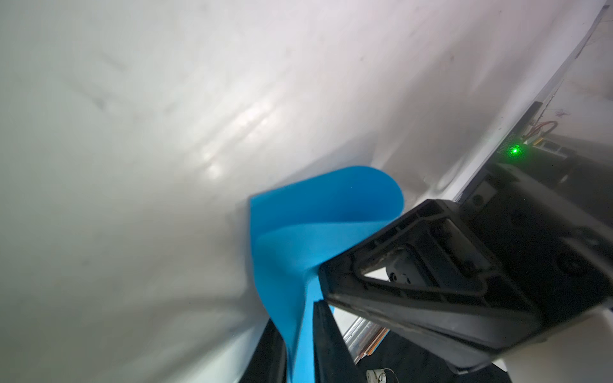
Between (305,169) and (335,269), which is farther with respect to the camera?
(335,269)

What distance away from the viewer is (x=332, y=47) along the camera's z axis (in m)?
0.04

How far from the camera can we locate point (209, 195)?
0.135ft

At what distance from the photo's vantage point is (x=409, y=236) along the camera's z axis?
12.5 cm

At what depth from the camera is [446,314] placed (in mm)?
92

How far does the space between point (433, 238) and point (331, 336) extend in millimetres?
88

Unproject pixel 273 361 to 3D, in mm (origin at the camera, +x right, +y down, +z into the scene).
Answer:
(-9, 48, 64)

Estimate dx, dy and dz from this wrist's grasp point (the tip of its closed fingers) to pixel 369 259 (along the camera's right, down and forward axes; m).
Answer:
(0.035, -0.016, 0.017)

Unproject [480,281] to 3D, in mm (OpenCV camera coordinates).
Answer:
(85, 42, 103)

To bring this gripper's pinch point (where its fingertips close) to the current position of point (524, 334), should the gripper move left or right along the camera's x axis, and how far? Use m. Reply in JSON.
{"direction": "right", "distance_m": 0.094}

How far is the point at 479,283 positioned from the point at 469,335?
0.075ft

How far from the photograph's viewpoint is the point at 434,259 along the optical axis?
0.12 m

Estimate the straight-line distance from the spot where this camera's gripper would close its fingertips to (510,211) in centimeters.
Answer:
11.3

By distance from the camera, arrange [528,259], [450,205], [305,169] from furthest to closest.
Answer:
[450,205] → [528,259] → [305,169]

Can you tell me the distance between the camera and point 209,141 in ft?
0.12

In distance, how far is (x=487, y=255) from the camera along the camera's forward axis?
0.11 metres

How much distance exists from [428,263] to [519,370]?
0.06 meters

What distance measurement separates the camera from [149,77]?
0.03 metres

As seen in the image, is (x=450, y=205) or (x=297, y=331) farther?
(x=450, y=205)

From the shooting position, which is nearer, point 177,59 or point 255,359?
point 177,59

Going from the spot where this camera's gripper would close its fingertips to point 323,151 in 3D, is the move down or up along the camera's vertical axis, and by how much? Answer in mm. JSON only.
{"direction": "up", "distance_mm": 59}

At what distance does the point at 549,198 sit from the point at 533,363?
77 mm

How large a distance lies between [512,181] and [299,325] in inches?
4.97

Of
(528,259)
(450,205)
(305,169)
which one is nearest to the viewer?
(305,169)

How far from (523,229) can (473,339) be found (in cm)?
5.4

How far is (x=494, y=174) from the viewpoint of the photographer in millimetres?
119

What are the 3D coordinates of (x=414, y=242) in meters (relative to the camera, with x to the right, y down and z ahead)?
(0.067, 0.030, 0.130)
